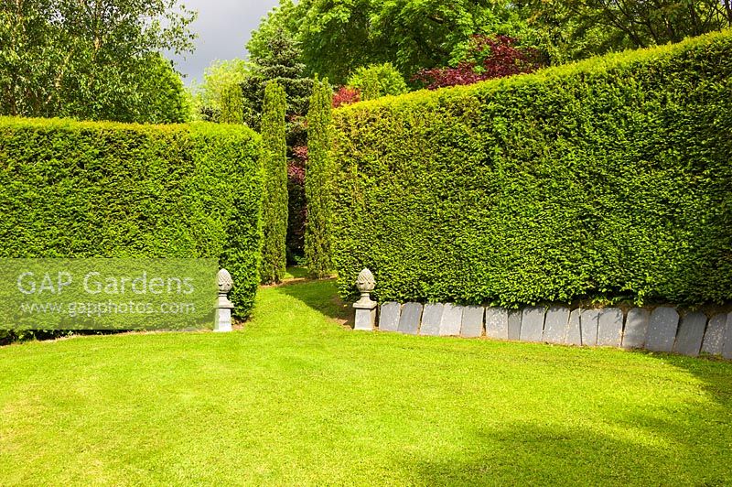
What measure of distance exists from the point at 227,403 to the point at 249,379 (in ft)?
2.77

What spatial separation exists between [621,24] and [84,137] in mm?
12282

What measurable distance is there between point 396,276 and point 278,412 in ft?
16.2

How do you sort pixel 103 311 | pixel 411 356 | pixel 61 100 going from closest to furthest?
pixel 411 356, pixel 103 311, pixel 61 100

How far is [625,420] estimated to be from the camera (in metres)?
4.82

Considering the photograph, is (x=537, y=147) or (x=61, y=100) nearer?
(x=537, y=147)

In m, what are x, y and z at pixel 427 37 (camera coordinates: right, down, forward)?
(2.61, -8.69, 22.80)

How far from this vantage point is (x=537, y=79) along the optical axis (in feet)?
27.9

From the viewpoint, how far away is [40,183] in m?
8.70

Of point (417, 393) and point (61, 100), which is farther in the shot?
point (61, 100)

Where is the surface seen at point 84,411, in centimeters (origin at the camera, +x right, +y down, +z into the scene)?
(-275, 164, 528)

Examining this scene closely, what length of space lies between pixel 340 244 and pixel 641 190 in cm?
518

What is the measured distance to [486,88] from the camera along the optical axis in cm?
892

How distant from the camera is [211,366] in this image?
22.7 ft

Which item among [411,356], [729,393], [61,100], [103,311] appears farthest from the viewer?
[61,100]

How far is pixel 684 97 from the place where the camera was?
7.29 meters

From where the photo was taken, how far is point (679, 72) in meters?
7.33

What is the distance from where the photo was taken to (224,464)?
4055 mm

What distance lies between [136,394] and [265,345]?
253 centimetres

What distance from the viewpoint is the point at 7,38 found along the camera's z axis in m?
12.8

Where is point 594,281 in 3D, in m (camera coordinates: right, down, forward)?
(3.38, 0.56, 7.99)

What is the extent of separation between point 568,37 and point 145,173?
38.5 ft
